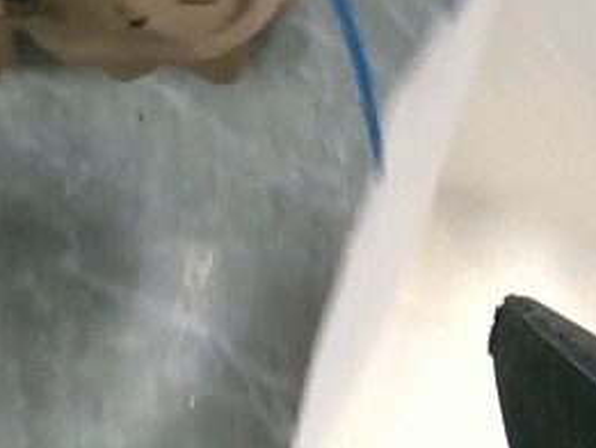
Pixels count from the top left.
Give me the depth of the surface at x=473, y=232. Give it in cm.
59 centimetres

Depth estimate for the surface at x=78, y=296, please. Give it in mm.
508 millimetres

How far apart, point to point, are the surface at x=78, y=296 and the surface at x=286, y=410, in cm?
13 centimetres

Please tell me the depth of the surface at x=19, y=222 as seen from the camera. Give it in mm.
516 millimetres

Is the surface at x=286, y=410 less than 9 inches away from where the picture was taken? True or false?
false

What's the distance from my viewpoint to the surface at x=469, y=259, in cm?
58 centimetres

